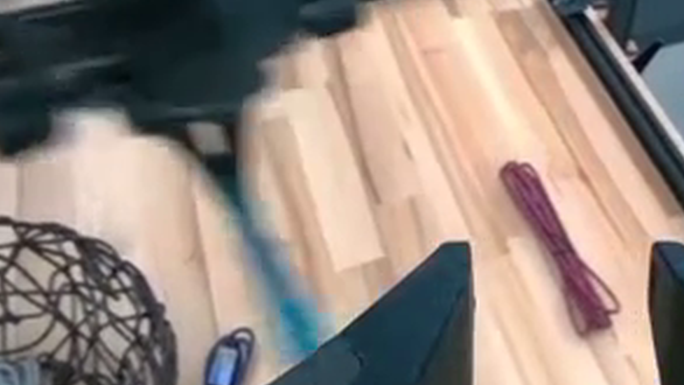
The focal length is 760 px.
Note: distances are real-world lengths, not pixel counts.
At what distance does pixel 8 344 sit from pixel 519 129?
0.436 meters

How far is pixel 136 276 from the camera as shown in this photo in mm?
543

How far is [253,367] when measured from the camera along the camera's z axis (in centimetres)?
57.9

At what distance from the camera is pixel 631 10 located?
2.539 ft

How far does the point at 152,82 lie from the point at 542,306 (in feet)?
1.165

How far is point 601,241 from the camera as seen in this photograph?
604 millimetres

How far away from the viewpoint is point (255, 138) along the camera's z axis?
71.0 cm

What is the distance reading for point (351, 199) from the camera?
2.163ft

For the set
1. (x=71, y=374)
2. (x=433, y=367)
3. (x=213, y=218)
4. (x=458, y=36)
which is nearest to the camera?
(x=433, y=367)

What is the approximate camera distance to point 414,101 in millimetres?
718

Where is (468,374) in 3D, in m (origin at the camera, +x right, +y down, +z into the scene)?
(0.016, 0.023, 0.097)

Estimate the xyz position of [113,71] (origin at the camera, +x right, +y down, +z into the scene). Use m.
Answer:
(-0.099, -0.055, 0.359)

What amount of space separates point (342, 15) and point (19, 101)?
0.148 metres

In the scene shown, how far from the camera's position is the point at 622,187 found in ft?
2.077

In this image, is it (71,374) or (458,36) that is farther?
(458,36)

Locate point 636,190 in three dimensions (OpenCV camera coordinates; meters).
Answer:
(0.256, -0.001, 0.630)

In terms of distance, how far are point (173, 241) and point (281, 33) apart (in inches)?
14.26

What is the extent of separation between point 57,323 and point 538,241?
0.368m

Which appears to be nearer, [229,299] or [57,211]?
[229,299]

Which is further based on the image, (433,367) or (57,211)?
(57,211)

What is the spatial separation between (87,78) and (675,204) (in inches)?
18.72

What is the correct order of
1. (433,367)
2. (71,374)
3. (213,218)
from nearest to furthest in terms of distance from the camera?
(433,367) → (71,374) → (213,218)

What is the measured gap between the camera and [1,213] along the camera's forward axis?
2.252 feet
